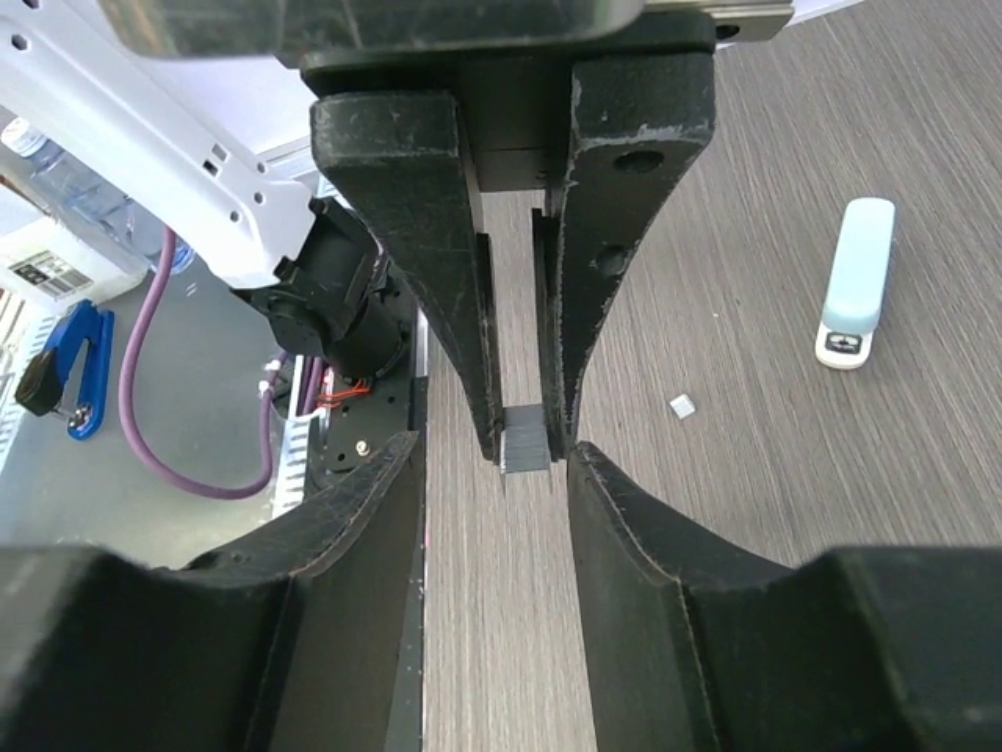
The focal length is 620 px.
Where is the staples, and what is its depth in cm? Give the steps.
Position in the image: (525, 444)
Endpoints: (501, 440), (546, 437)
Apparent size = √((546 − 501)² + (440 − 437)²) = 45 px
Real size ≈ 1.2 cm
Distance from the camera = focal length × real size / apparent size = 620 × 1.2 / 45 = 16.5 cm
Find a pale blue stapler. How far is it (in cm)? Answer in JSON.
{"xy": [857, 284], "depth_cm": 33.7}
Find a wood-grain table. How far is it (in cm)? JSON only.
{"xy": [752, 126], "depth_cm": 48.0}
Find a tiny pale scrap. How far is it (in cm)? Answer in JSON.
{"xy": [683, 406], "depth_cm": 39.4}
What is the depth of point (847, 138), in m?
0.444
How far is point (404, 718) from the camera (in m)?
0.365
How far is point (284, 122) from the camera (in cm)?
66.7
